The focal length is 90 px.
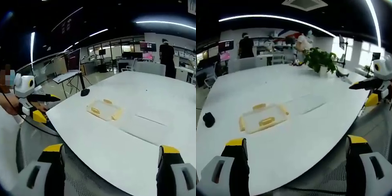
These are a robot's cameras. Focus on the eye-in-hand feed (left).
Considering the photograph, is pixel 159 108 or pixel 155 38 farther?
pixel 155 38

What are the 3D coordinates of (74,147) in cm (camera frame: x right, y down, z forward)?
(-9.5, 18.1, 27.4)

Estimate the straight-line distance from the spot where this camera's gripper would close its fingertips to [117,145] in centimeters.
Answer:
16.6

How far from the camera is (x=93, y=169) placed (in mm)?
192

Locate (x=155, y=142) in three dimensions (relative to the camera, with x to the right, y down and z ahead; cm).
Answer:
(19.1, 15.2, 21.8)

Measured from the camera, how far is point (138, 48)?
13.939ft

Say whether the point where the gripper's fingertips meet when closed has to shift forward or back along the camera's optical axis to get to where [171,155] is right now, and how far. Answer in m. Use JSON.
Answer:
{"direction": "back", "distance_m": 0.073}

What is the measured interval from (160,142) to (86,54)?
21.488 ft

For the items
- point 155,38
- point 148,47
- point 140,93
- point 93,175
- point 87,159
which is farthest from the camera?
point 155,38

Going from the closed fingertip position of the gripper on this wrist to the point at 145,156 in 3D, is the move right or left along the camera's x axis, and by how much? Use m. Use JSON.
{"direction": "right", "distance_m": 0.111}

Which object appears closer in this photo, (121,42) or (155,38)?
(155,38)

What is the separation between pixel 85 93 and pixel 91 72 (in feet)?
16.046

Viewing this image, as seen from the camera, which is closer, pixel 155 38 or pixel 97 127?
pixel 97 127

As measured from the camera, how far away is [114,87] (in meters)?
0.688

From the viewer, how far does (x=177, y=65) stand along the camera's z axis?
5.537ft

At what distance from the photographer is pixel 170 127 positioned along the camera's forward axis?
0.797 ft

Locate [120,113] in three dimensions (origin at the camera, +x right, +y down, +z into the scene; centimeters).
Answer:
(10.5, 7.5, 39.5)

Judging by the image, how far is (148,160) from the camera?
0.172 meters

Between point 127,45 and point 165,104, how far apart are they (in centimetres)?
560.3

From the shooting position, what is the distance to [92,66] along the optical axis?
5203mm

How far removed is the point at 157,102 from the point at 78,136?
17.87 inches

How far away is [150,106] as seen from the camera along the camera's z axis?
0.393 meters

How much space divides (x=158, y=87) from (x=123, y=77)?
16.82 inches

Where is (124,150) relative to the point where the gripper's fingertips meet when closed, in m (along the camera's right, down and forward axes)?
(0.051, 0.104, 0.111)

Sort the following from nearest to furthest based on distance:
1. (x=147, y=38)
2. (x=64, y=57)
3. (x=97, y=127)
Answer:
1. (x=97, y=127)
2. (x=147, y=38)
3. (x=64, y=57)

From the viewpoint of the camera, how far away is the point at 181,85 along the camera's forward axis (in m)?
0.542

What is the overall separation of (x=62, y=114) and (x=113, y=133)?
1.077 feet
